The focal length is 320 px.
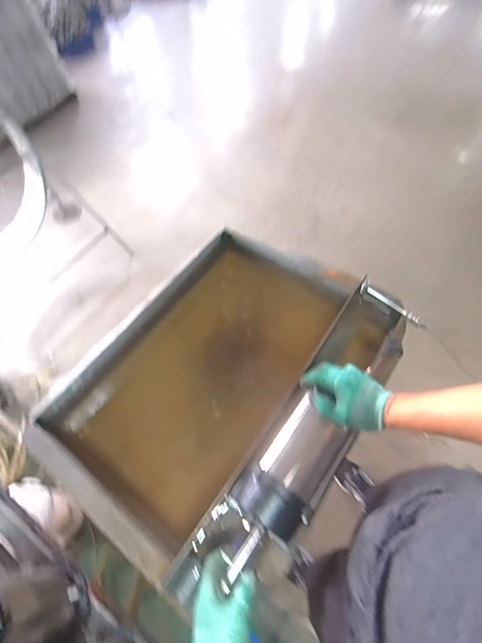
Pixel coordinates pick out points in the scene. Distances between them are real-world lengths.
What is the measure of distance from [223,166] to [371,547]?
6.829 ft

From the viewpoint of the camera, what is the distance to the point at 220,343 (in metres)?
0.93

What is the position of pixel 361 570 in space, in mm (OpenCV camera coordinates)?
(162, 335, 435)

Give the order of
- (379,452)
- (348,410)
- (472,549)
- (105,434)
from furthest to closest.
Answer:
1. (379,452)
2. (105,434)
3. (348,410)
4. (472,549)

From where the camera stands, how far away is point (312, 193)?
2.12 m

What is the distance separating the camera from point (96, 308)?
1760 millimetres

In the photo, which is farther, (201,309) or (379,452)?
(379,452)

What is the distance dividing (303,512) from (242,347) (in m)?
0.51

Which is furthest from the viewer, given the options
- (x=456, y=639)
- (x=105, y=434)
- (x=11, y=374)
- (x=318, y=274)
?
(x=11, y=374)

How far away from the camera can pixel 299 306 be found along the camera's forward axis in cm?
99.5

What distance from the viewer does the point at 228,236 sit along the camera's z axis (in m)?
0.96

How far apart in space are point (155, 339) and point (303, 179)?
5.514 feet

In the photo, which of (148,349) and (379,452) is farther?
(379,452)

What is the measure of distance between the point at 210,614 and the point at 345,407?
1.093 ft

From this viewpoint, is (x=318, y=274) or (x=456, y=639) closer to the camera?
(x=456, y=639)

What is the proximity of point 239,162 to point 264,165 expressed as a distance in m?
0.16

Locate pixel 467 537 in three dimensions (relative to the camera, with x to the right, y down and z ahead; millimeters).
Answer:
(216, 206, 308)

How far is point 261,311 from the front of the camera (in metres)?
0.99

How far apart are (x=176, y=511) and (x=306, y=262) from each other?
0.68m

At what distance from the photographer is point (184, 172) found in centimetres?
223.8

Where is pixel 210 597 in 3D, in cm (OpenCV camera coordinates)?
(-4.1, 37.1, 43.3)

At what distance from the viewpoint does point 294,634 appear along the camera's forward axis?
1.05m

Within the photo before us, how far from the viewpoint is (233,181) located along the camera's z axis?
2.00 m
